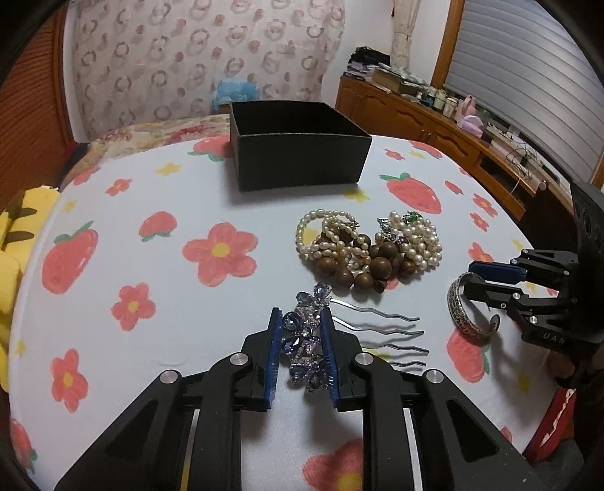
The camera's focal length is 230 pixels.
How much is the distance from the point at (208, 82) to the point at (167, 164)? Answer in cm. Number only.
188.6
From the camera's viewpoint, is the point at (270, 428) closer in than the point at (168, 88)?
Yep
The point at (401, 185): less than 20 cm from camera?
Nope
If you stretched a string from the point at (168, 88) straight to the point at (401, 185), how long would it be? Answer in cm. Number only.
203.3
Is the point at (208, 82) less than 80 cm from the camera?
Nope
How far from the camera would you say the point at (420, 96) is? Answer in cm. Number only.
130.1
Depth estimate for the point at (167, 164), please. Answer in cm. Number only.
22.9
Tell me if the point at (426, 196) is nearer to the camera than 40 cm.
Yep
